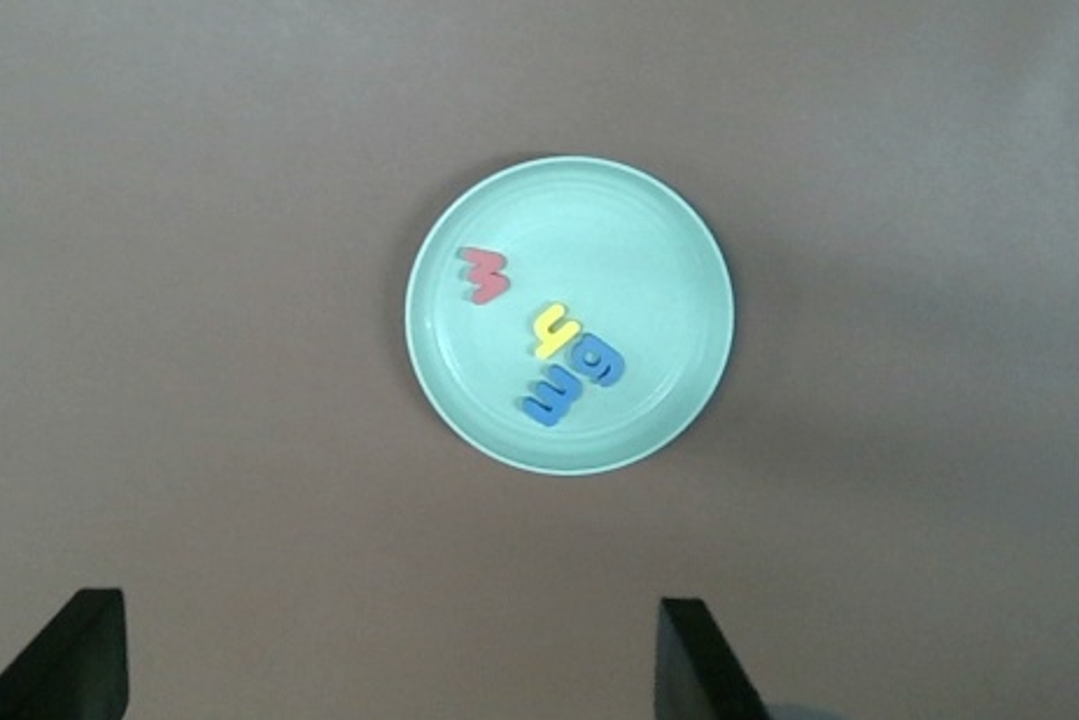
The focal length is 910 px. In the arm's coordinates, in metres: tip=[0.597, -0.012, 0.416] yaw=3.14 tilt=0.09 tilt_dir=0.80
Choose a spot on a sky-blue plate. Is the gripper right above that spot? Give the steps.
Sky-blue plate: at (595, 238)
Going straight down, the gripper lands at: (476, 297)
Error right in the image ≈ 0.075 m
Error up in the image ≈ 0.036 m
Image right, in the arm's axes = (cos(yaw), sin(yaw)) = (cos(3.14), sin(3.14)) = (-1.000, 0.002)
Image up, in the arm's axes = (-sin(yaw), cos(yaw)) = (-0.002, -1.000)
Move = error right · image right + error up · image up = 0.075 · (-1.000, 0.002) + 0.036 · (-0.002, -1.000) = (-0.075, -0.036) m
Target = tip + move = (0.597, -0.012) + (-0.075, -0.036) = (0.522, -0.048) m
Length of the move = √((-0.075)² + (-0.036)²) = 0.083 m
Lined up (within 0.02 m)? 0.083 ≥ 0.02, so no
